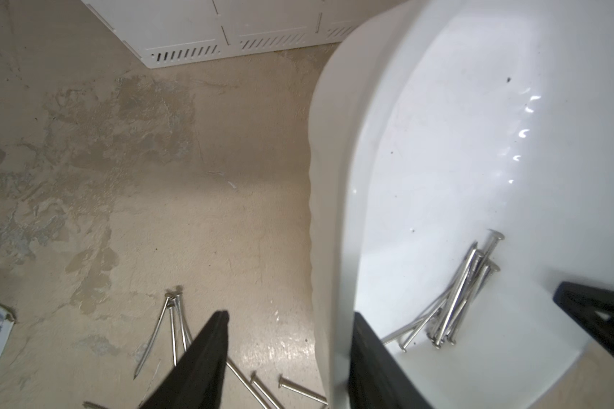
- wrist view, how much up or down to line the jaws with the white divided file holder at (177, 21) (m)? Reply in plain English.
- To line the gripper up with the white divided file holder at (177, 21) in its own frame, it must move 0.110 m up.
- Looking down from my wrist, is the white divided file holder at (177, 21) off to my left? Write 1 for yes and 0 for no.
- 1
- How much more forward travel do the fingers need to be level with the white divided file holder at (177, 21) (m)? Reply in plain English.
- The approach-axis offset between the TCP and the white divided file holder at (177, 21) is 0.157 m.
